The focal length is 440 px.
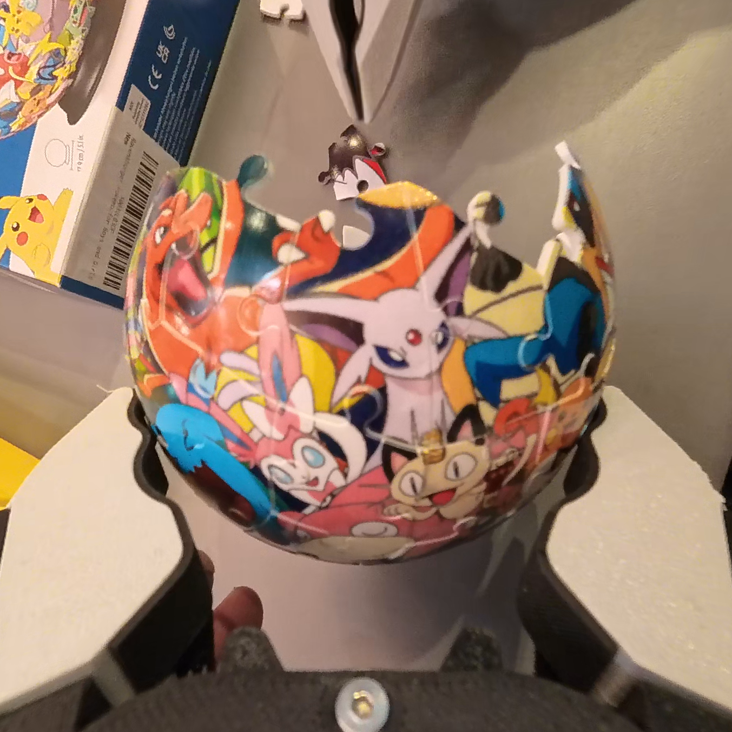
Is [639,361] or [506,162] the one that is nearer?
[639,361]

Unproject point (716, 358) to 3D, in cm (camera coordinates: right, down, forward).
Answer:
(13.4, -0.2, 16.8)

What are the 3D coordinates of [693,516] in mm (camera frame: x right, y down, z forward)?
(57, 27, 75)

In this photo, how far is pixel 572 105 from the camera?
0.198 metres

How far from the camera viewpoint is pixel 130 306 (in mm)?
89

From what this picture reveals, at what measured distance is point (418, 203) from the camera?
0.067m

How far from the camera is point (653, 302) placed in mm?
177

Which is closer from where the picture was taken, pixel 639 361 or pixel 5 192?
pixel 639 361

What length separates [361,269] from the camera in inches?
2.61

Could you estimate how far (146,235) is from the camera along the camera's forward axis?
0.279ft

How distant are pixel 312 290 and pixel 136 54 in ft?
0.678

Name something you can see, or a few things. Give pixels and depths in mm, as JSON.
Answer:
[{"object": "grey table", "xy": [633, 111], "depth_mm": 192}, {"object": "puzzle ball", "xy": [369, 363], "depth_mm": 67}]

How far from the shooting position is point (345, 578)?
0.621 feet

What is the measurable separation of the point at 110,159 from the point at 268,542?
19.5cm

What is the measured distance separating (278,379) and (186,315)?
0.020 m

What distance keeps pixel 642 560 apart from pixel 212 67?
0.288 meters

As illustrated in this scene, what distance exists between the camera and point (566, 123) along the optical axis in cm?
19.8
